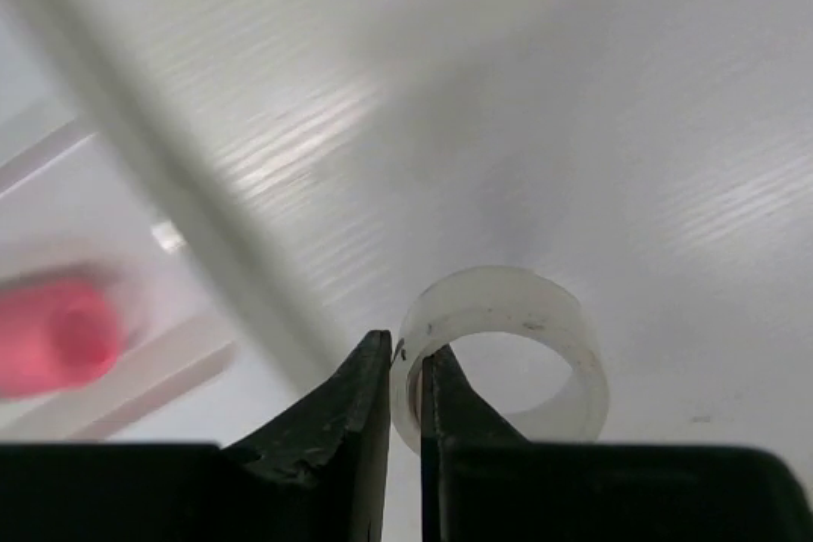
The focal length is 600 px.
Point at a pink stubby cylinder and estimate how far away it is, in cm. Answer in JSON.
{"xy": [49, 336], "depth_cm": 21.0}
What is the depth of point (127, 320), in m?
0.252
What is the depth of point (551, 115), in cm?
23.6
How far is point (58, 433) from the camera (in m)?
0.267
